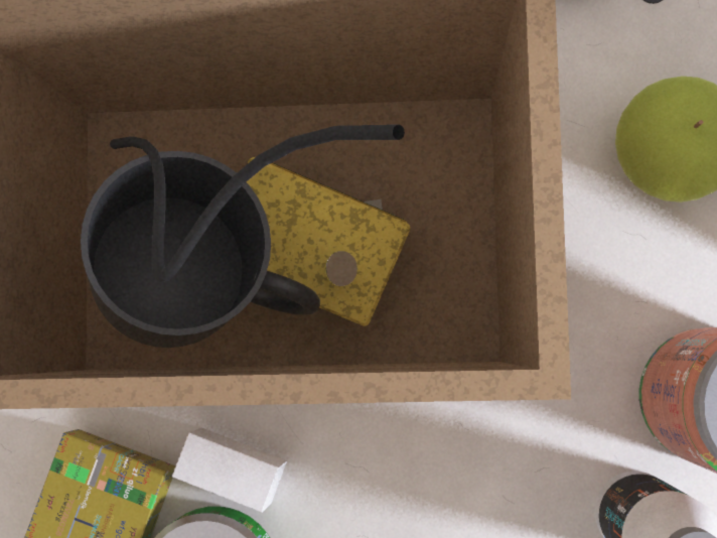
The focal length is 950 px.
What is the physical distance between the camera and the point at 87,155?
64.6cm

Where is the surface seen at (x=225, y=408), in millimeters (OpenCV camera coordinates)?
(-88, 92, 629)

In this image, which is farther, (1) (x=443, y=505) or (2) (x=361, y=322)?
(1) (x=443, y=505)

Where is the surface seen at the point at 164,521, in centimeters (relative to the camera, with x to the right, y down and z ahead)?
(-12.8, 16.6, 62.5)

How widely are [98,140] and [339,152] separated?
16.6 cm

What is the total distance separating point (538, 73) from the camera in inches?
16.14

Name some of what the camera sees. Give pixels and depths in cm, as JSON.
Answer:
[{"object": "box", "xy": [96, 505], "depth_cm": 60.1}, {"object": "mug", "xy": [206, 269], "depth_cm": 54.9}, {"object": "sponge", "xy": [323, 232], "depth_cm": 56.3}]

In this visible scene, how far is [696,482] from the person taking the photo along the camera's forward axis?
0.603m

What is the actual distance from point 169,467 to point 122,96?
0.792 feet

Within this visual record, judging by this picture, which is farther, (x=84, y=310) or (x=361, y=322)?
(x=84, y=310)

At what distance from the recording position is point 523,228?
1.477ft

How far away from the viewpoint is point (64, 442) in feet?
1.988

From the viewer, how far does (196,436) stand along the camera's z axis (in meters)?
0.592

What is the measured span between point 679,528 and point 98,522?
1.147ft

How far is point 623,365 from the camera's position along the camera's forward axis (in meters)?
0.612

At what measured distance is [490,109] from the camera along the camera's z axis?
24.78 inches

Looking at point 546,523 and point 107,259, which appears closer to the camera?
point 107,259

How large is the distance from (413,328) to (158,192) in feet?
0.801
